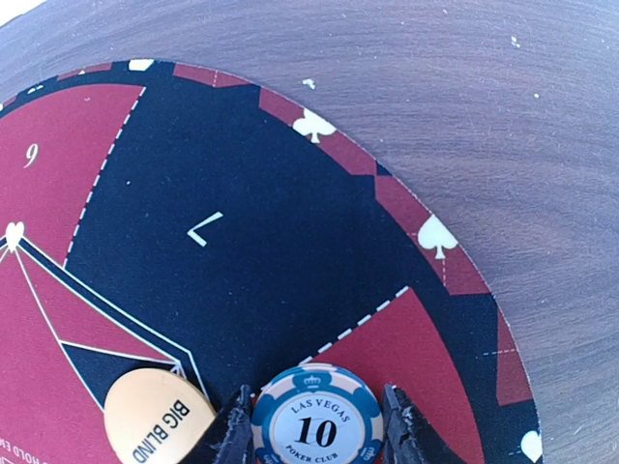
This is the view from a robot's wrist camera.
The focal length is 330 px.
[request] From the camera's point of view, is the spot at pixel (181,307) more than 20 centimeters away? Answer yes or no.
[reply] no
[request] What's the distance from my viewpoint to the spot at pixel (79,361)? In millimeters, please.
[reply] approximately 101 millimeters
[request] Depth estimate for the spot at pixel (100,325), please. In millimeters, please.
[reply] approximately 104 millimeters
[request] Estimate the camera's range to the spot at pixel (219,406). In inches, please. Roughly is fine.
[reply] approximately 4 inches
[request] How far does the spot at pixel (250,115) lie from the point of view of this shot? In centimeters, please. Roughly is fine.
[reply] approximately 12 centimeters
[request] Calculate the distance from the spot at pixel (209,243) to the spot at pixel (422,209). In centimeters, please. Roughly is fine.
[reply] approximately 7 centimeters
